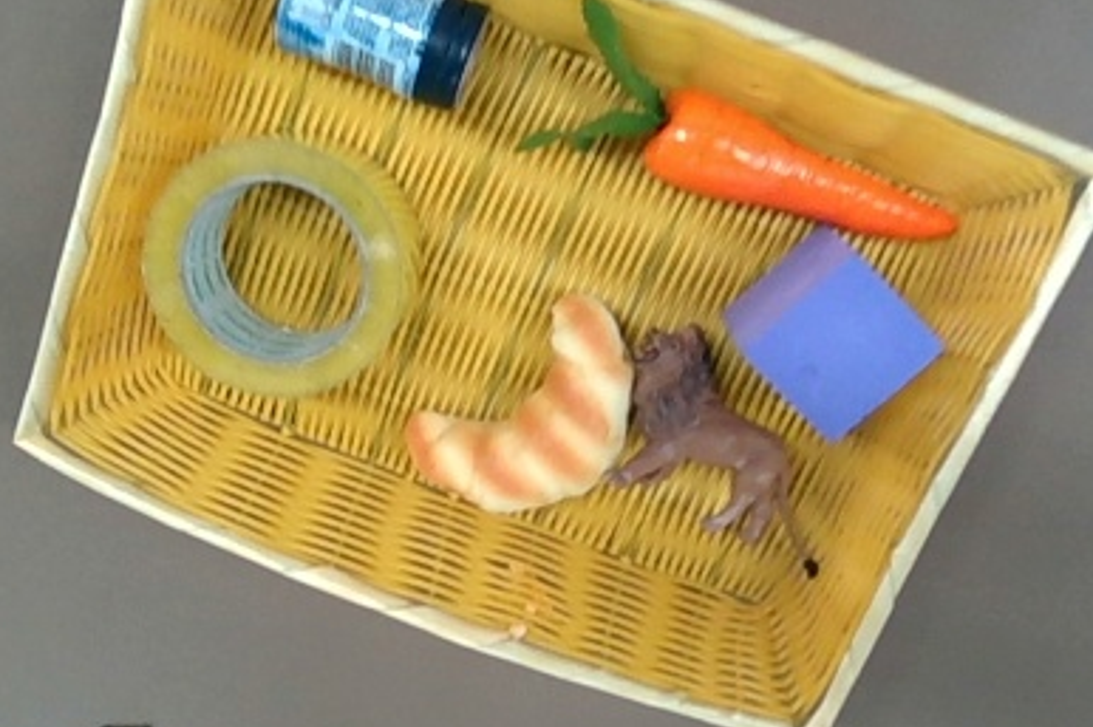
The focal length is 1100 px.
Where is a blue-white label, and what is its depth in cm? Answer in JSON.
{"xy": [349, 15], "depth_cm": 43.4}
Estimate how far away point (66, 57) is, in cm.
49.8
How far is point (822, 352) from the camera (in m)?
0.449
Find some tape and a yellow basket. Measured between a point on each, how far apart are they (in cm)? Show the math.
Tape: at (256, 355), depth: about 47.9 cm
Yellow basket: at (601, 589), depth: about 52.5 cm
Difference across the image: about 18.9 cm
Depth difference = 52.5 - 47.9 = 4.6 cm
Total distance = sqrt(difference across the image^2 + depth difference^2) = sqrt(18.9^2 + 4.6^2) = 19.5 cm
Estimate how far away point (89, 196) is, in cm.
45.5
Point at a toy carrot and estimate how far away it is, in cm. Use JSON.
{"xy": [714, 151], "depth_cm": 45.7}
